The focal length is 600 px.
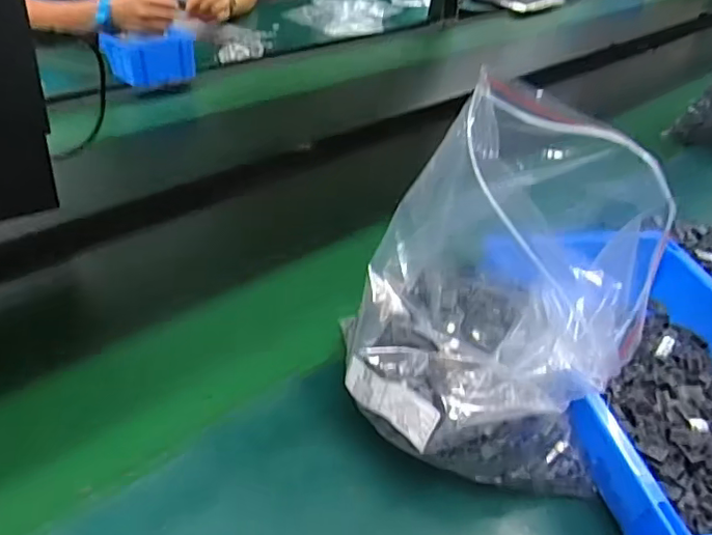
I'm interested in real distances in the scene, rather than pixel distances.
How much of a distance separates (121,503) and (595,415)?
333 millimetres

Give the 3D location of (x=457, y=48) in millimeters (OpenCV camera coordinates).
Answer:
(241, -525, 1436)

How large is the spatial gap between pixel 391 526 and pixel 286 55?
944 mm

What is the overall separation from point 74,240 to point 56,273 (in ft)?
0.16

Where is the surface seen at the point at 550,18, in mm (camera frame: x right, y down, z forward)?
(508, -654, 1584)

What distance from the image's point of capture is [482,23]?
58.81 inches

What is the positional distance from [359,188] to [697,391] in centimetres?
38.5

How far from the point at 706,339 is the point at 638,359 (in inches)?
5.01

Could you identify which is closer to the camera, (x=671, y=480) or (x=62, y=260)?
(x=671, y=480)

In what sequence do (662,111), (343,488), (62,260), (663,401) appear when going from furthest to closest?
(662,111)
(62,260)
(663,401)
(343,488)

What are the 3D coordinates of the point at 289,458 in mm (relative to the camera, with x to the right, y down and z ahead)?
(-50, 141, 442)

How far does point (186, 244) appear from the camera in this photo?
2.276ft

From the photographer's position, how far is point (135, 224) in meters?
0.70

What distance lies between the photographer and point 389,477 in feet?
1.49

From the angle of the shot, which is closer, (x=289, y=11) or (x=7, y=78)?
(x=7, y=78)

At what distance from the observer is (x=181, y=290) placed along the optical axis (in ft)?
2.17

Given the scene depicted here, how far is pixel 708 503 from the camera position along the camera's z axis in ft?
1.44

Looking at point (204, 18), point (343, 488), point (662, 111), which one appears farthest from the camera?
point (204, 18)

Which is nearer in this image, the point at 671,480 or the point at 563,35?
the point at 671,480

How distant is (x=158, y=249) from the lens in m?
0.69

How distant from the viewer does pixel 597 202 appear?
0.41 m

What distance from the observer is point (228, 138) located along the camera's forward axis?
34.69 inches

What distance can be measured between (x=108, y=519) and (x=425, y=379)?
0.747ft
